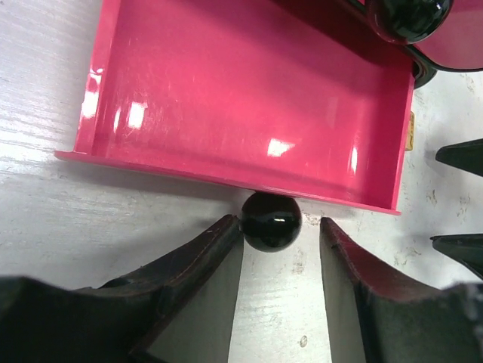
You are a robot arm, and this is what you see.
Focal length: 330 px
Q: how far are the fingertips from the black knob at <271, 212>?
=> about 6 mm
